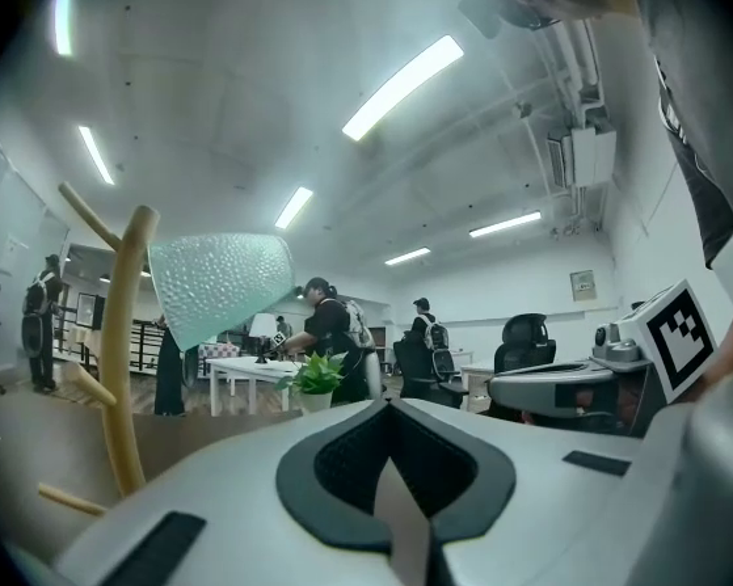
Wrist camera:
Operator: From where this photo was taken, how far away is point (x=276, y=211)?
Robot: 12.7 feet.
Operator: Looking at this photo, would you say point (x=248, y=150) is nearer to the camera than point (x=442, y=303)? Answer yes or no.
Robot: Yes.
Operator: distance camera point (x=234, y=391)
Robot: 8.2 feet.
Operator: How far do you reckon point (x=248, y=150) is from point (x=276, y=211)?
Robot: 4.8 feet.
